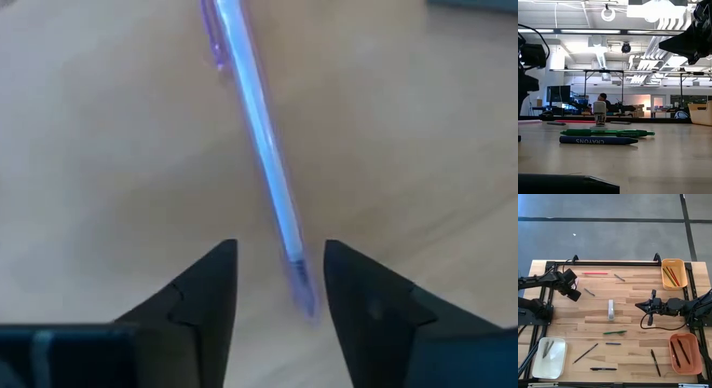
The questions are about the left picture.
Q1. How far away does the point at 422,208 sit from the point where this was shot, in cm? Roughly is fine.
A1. 12 centimetres

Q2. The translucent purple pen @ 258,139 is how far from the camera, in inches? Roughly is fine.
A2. 5 inches

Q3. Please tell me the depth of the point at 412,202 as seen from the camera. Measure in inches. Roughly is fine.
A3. 5 inches

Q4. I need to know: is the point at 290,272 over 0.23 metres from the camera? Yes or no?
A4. no

